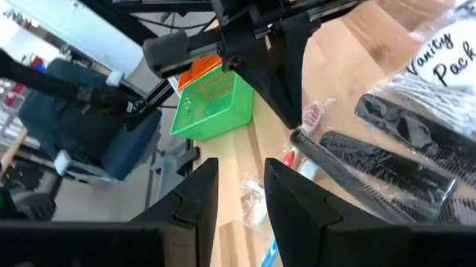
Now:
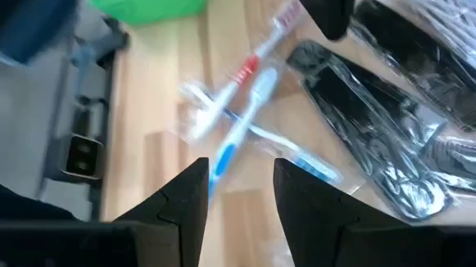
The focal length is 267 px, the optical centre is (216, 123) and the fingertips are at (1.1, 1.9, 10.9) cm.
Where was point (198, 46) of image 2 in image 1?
[250, 148]
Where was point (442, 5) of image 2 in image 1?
[424, 92]
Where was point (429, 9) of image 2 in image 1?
[416, 96]
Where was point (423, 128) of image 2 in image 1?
[439, 190]
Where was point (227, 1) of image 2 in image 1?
[266, 112]
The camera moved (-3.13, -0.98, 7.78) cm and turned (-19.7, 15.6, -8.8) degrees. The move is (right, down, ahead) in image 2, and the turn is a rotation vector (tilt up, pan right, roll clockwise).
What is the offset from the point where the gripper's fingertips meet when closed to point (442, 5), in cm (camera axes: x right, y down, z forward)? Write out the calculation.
Same point in image 1: (424, 92)
Lens distortion: small
Without the rotation = (424, 92) rotated by (19.7, -15.6, 8.8) degrees = (345, 30)
Shift in x = 345 - 442 = -97 px
Pixels from centre = 345 - 216 = 129 px
Depth = (focal length * move right - pixels from centre * move ahead) / shift = (267 * (-3.13) - 129 * 7.78) / (-97) = (-835.71 - 1003.62) / (-97) = -1839.33 / (-97) = 19.0 cm
Right of the camera ≈ 16.3 cm
Down from the camera ≈ -8.5 cm
Offset = (right, down, depth) - fingertips = (16.3, -8.5, 19.0) - (1.1, 1.9, 10.9) = (15.2, -10.4, 8.1) cm
Between the fingers? no
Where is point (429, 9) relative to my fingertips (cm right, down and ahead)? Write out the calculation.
Same point in image 1: (416, 96)
Lens distortion: small
Without the rotation = (416, 96) rotated by (19.7, -15.6, 8.8) degrees = (337, 32)
Shift in x = 337 - 429 = -92 px
Pixels from centre = 337 - 216 = 121 px
Depth = (focal length * move right - pixels from centre * move ahead) / shift = (267 * (-3.13) - 121 * 7.78) / (-92) = (-835.71 - 941.38) / (-92) = -1777.09 / (-92) = 19.3 cm
Right of the camera ≈ 15.6 cm
Down from the camera ≈ -8.3 cm
Offset = (right, down, depth) - fingertips = (15.6, -8.3, 19.3) - (1.1, 1.9, 10.9) = (14.5, -10.2, 8.4) cm
Between the fingers? no
